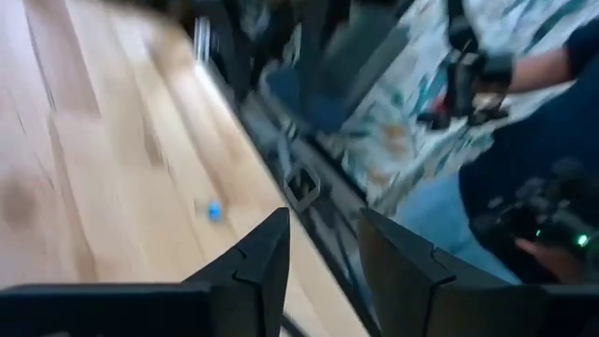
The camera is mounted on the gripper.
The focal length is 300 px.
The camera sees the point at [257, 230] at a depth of 8 centimetres.
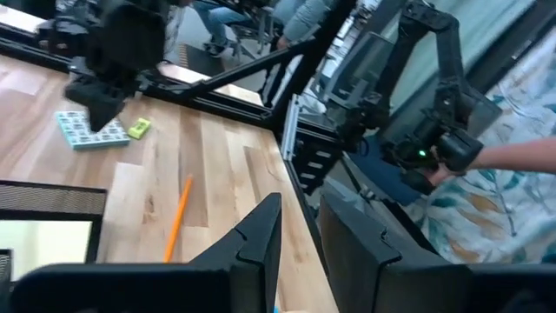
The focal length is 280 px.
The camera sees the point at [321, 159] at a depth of 81 centimetres.
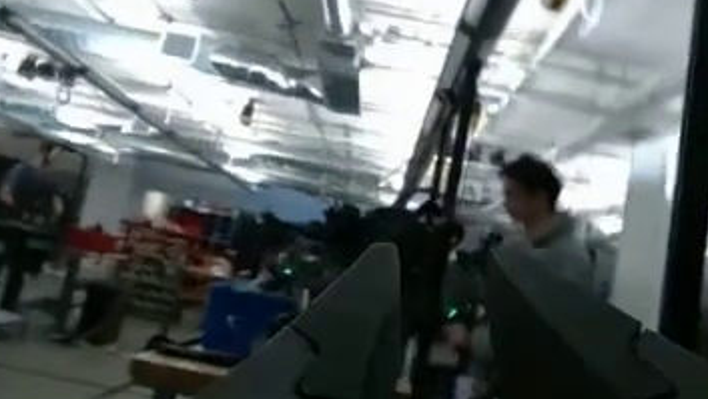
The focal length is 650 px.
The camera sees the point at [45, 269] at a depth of 573 centimetres.
